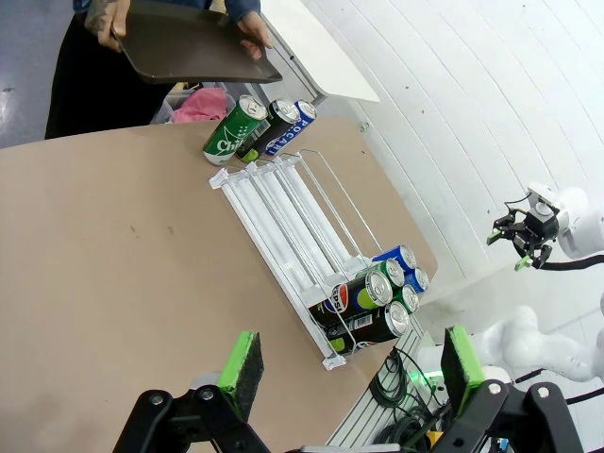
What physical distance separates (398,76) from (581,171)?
1.084 m

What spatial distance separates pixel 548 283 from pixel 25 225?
2.096 m

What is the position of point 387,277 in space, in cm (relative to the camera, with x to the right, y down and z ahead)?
(13.9, 7.6, 53.9)

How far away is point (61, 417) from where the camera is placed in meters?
0.257

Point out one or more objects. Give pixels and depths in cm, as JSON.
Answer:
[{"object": "white rack", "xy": [288, 212], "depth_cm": 64.7}]

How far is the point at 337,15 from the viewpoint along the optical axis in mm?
1714

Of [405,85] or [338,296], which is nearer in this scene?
[338,296]

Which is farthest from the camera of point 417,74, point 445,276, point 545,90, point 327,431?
point 445,276

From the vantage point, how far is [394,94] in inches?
67.36

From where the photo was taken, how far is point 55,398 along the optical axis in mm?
262

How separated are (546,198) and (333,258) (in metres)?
0.492

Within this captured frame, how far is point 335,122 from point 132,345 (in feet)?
2.801

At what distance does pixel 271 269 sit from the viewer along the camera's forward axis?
0.559 metres

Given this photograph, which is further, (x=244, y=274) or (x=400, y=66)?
(x=400, y=66)

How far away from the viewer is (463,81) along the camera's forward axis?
147.7 centimetres

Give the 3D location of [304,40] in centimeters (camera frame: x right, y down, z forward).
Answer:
(1.1, -76.6, 123.0)

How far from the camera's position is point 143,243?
425mm

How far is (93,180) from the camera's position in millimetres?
404
